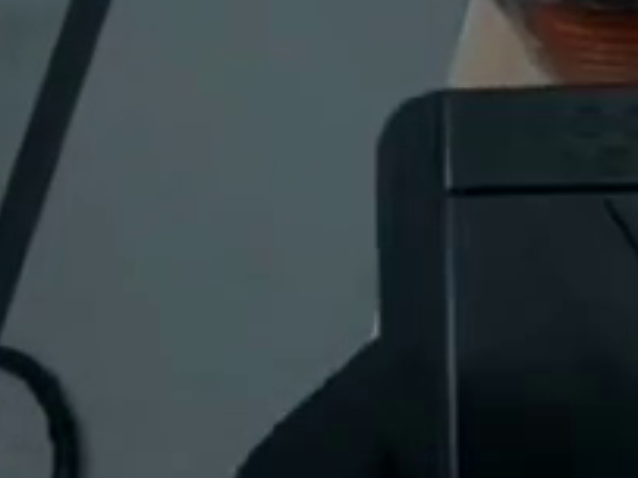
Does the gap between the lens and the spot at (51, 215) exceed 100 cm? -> Yep.
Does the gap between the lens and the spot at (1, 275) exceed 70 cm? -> Yep.
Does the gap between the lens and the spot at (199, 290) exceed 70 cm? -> Yep.
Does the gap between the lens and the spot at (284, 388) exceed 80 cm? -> Yep.
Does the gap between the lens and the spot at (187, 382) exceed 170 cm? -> Nope.
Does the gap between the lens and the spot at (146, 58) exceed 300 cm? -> Nope.
